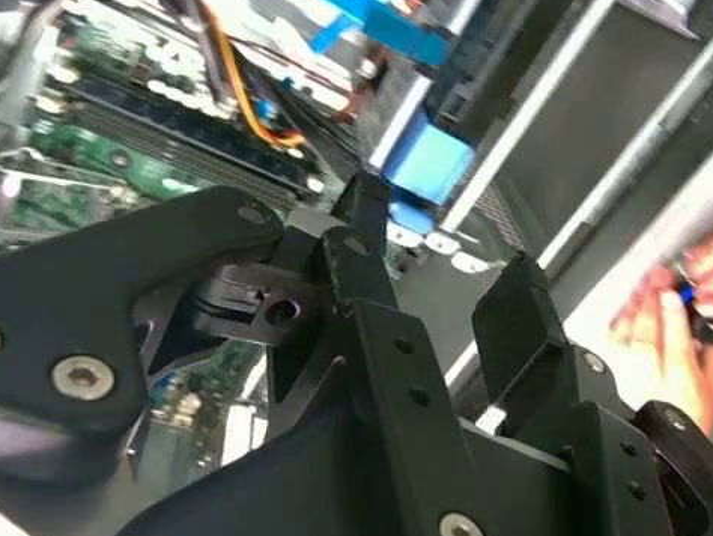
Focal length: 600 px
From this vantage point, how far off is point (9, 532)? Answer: 6.0cm
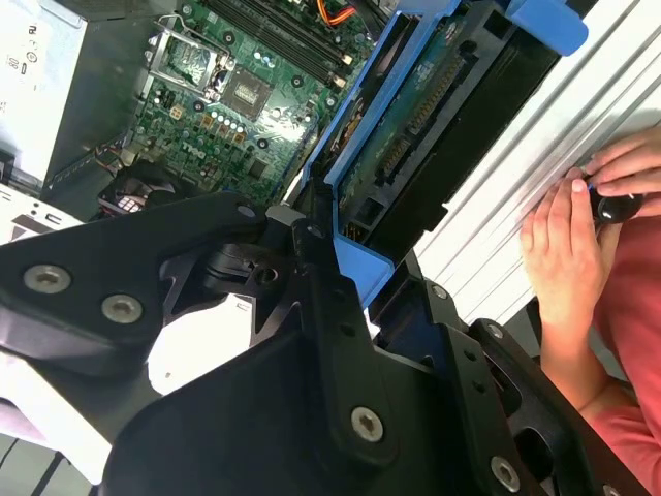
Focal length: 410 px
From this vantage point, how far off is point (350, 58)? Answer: 37.7cm
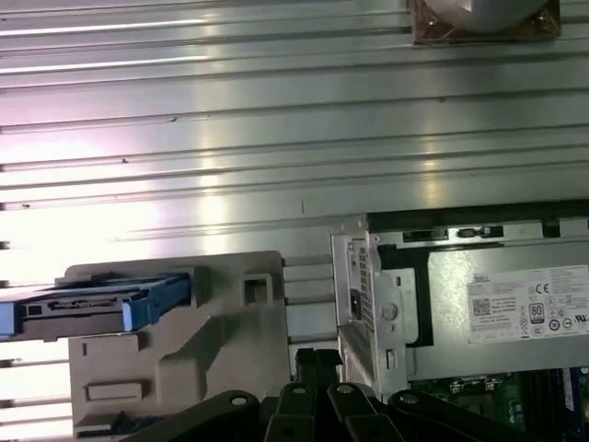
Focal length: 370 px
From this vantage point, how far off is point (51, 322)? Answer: 21.6cm
